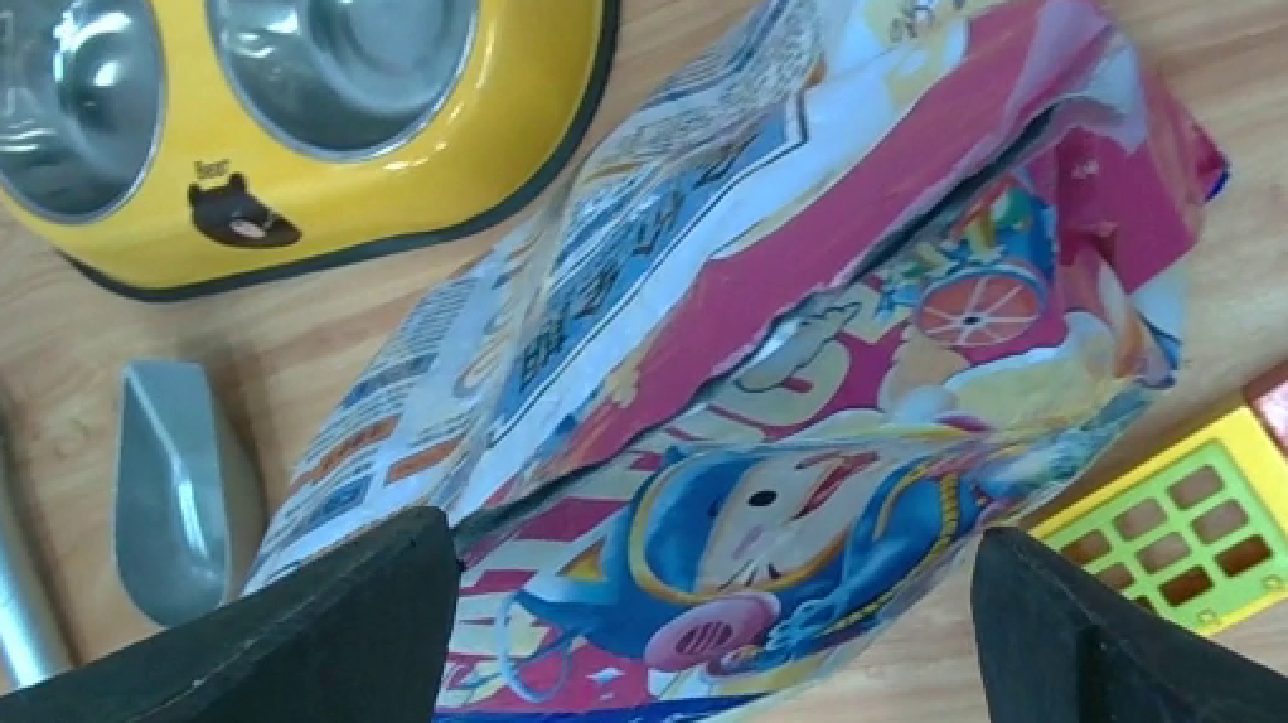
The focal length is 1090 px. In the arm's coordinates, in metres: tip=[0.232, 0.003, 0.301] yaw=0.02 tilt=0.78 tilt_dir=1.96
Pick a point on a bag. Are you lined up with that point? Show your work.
Bag: at (807, 381)
Going straight down, the gripper lands at: (827, 448)
Gap right in the picture ≈ 0.001 m
Gap up in the picture ≈ 0.015 m
Picture right, in the arm's axes = (cos(yaw), sin(yaw)) = (cos(0.02), sin(0.02)) = (1.000, 0.020)
Picture up, in the arm's axes = (-sin(yaw), cos(yaw)) = (-0.020, 1.000)
Move = gap right × picture right + gap up × picture up = 0.001 × (1.000, 0.020) + 0.015 × (-0.020, 1.000) = (0.001, 0.015) m
Target = tip + move = (0.232, 0.003) + (0.001, 0.015) = (0.233, 0.018) m
Length of the move = √(0.001² + 0.015²) = 0.015 m
Lined up (within 0.02 m)? 0.015 < 0.02, so yes
